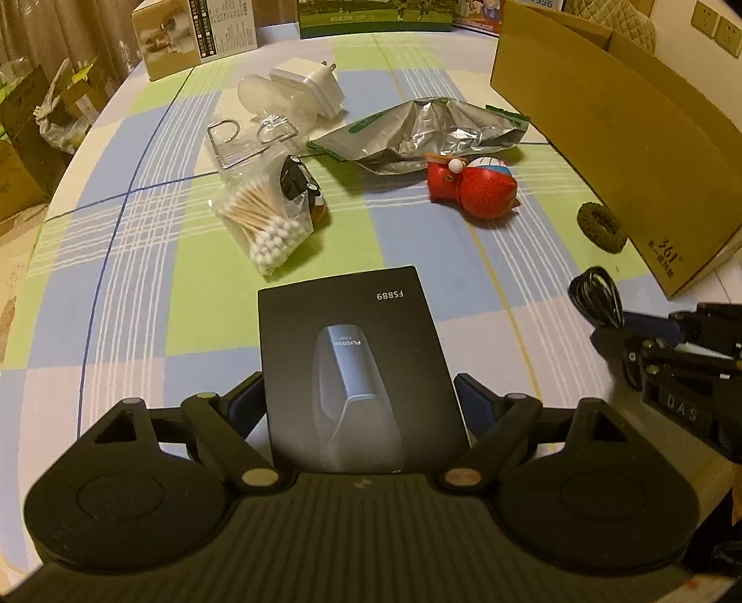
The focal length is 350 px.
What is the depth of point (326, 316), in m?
0.149
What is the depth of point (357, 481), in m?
0.060
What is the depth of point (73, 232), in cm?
24.3
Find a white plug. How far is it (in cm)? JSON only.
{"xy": [315, 78], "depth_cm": 25.4}
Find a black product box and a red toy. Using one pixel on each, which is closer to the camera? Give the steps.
Black product box: pixel (359, 390), depth ≈ 12.9 cm
Red toy: pixel (485, 187), depth ≈ 21.6 cm
Depths: 12.9 < 21.6
Closer: black product box
